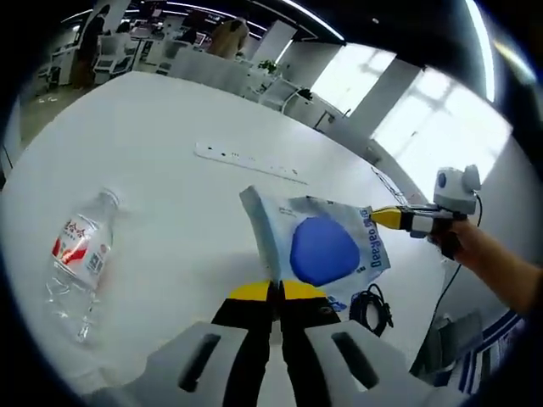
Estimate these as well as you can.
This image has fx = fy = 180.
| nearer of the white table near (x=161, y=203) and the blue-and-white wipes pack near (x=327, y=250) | the blue-and-white wipes pack |
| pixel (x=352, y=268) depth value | 182 mm |
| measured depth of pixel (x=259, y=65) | 2723 mm |
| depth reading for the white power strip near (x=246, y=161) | 390 mm |
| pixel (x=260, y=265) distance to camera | 232 mm |
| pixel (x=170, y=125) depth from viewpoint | 337 mm |
